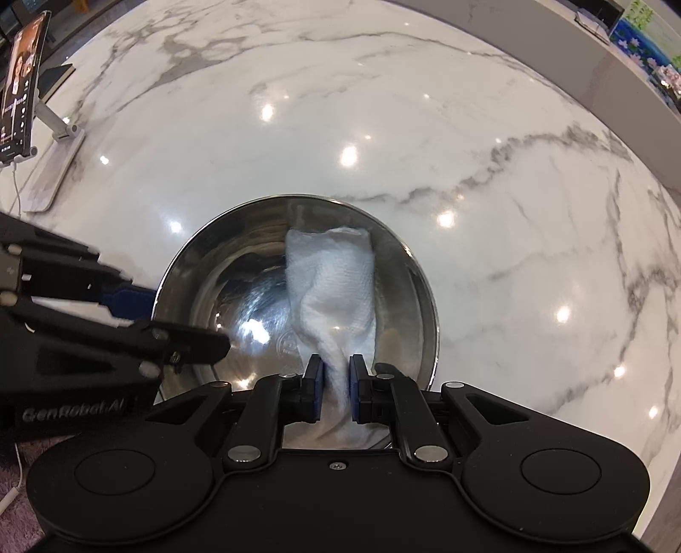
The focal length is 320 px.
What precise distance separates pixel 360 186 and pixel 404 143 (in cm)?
5.9

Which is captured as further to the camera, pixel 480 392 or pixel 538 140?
pixel 538 140

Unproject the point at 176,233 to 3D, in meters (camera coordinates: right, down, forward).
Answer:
(-0.119, -0.039, 0.211)

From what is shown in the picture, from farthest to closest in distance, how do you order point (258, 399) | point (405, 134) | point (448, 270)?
point (405, 134), point (448, 270), point (258, 399)

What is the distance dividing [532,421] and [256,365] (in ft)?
0.428

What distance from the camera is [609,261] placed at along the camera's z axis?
214 mm

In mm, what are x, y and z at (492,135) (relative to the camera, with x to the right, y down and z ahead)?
(140, -138, 243)

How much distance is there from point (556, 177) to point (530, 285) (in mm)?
122

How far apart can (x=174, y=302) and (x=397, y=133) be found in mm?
211

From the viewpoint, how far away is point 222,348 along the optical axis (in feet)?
0.427

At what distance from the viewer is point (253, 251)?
0.486ft

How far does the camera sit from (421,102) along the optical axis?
0.820 feet

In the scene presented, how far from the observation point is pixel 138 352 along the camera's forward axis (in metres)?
0.090

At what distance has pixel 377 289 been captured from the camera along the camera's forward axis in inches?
5.73

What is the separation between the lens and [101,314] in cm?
19.3

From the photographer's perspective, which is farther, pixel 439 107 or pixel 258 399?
pixel 439 107

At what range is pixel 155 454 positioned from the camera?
0.162 feet
